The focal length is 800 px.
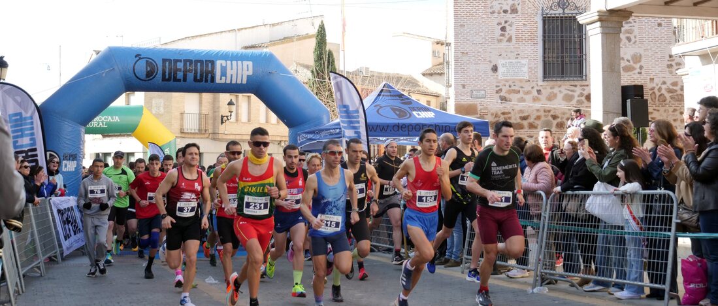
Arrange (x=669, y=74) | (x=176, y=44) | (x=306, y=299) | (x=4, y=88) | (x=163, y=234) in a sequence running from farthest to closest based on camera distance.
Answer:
(x=176, y=44) > (x=669, y=74) > (x=4, y=88) > (x=163, y=234) > (x=306, y=299)

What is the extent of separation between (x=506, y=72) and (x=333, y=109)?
2376 cm

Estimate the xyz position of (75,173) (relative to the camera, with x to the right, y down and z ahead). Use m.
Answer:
(-5.72, 0.41, 16.12)

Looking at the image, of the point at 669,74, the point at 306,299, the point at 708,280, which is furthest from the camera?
the point at 669,74

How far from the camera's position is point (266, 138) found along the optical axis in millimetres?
8617

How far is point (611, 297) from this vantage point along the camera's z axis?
29.2 ft

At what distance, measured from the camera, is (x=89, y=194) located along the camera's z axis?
41.8 ft

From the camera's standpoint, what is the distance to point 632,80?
74.3 feet

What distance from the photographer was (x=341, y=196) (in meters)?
8.69

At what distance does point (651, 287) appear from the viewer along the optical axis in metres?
8.30

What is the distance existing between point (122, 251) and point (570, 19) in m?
13.9

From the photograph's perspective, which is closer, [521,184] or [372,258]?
[521,184]

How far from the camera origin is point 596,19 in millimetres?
13789

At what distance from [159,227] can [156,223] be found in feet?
0.39

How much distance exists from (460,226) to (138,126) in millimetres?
19403

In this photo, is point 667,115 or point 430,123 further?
point 667,115

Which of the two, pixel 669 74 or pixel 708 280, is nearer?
pixel 708 280

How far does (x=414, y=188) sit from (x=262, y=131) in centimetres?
177

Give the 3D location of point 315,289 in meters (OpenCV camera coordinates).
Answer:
(-0.46, 1.43, 8.37)

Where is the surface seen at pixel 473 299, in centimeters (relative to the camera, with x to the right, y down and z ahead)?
(129, 166, 904)

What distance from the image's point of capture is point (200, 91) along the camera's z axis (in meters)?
17.5

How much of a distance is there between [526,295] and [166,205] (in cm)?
445

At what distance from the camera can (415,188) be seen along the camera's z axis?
28.7 feet
